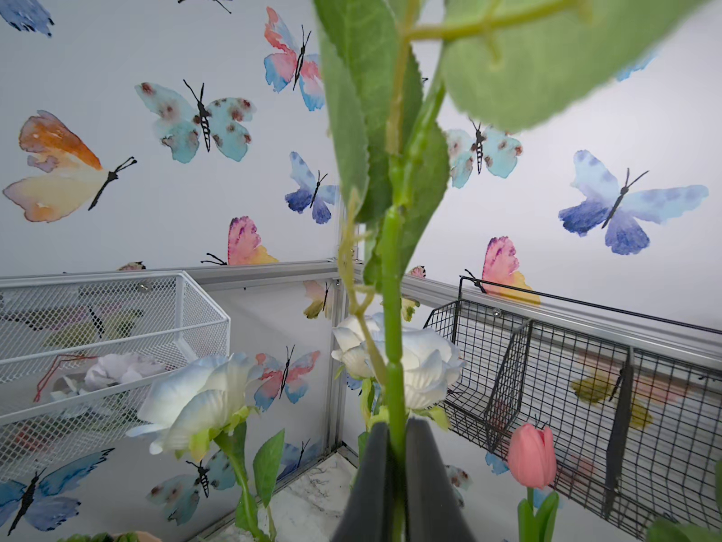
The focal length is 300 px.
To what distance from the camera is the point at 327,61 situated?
0.261ft

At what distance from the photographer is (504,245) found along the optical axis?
44.4cm

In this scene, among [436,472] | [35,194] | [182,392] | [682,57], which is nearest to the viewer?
[436,472]

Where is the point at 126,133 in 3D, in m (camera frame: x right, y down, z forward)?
(-0.295, -0.163, 0.417)

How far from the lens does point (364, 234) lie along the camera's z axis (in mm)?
95

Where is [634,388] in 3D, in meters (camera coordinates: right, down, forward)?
(0.336, 0.134, 0.338)

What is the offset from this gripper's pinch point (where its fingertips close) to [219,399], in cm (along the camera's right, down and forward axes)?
(-10.6, 3.1, 12.3)

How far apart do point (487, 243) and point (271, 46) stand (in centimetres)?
46.2

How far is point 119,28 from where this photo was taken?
399 millimetres

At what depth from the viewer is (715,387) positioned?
28.5 centimetres

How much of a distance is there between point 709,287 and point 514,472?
0.295 meters

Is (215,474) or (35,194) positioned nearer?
(35,194)

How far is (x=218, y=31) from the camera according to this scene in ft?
1.521

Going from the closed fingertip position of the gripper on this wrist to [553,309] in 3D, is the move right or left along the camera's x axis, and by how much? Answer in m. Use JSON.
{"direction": "right", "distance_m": 0.258}

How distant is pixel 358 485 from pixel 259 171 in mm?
531

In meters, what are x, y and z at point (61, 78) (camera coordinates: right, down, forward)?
(-0.332, -0.200, 0.375)

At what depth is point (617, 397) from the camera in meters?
0.351

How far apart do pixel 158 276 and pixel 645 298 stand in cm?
59.9

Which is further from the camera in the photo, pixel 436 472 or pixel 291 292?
pixel 291 292

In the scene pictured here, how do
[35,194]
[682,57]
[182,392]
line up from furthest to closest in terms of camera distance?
[35,194]
[682,57]
[182,392]

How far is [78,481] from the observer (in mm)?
441

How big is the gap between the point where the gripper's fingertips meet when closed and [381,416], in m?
0.129

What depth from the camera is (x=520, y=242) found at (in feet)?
1.404

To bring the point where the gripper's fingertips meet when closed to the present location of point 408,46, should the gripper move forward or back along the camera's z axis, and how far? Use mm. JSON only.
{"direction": "back", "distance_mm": 22}

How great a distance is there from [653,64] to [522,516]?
1.513 ft

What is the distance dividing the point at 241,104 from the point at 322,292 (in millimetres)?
347

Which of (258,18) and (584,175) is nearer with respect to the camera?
(584,175)
